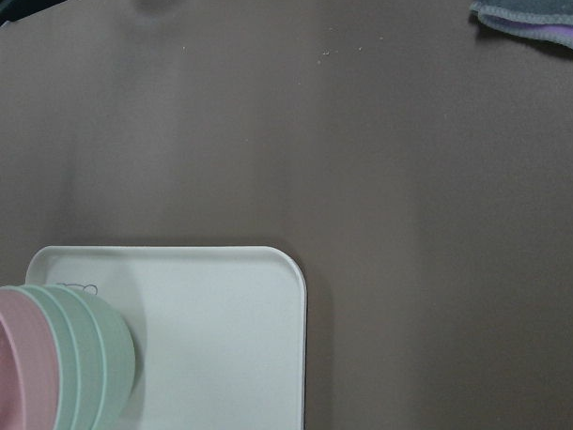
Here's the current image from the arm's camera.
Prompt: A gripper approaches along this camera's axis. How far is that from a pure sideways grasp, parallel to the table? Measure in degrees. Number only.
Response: 62

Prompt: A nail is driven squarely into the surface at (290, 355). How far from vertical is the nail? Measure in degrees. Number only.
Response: 1

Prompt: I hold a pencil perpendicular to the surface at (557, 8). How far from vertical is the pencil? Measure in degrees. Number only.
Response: 3

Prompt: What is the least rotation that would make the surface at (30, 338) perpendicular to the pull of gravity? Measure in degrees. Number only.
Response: 85

